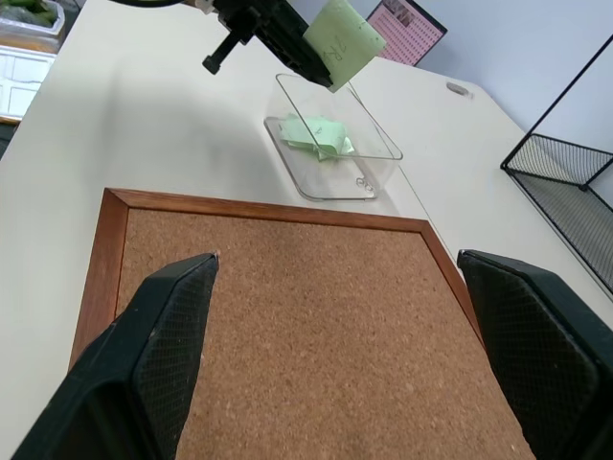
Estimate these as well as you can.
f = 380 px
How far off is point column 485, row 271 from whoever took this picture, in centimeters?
That's 8.9 cm.

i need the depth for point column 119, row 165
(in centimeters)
Around 31.5 cm.

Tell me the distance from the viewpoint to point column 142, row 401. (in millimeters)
The camera is 57 mm from point column 142, row 401.

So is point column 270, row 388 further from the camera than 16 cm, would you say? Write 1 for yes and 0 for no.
1

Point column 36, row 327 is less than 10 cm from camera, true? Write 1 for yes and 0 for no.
0

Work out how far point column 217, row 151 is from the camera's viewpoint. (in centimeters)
That's 37.2 cm.

